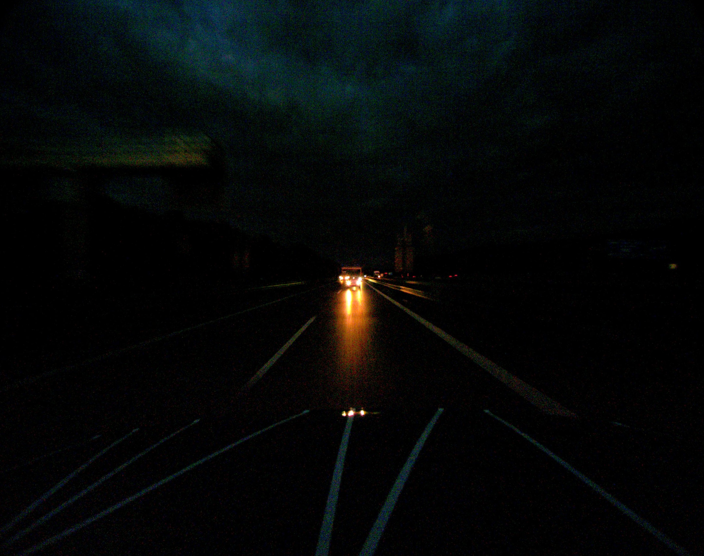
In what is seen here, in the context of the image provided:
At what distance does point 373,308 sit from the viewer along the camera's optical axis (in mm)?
12496

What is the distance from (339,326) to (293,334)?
1.58 m

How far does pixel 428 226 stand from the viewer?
44.5 feet

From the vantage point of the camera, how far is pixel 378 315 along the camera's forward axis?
34.8 feet

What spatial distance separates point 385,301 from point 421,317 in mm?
6099

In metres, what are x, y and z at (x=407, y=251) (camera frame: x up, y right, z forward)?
(2.58, 5.32, 24.83)

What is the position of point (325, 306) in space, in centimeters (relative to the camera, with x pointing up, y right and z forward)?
(-154, -144, 1426)

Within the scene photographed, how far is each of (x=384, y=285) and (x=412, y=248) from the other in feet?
16.2

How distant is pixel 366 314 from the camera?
423 inches

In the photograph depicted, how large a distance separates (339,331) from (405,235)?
18406mm

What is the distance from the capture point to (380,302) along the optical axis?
1495cm

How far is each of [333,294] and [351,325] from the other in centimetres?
1433

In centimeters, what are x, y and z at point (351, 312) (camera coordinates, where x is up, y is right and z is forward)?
(-153, -3, 1152)

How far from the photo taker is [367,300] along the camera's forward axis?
1674cm

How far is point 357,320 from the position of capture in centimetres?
940

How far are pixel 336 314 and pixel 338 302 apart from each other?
5.12 metres

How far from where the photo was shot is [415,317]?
9.86 m

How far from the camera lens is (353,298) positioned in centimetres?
1796
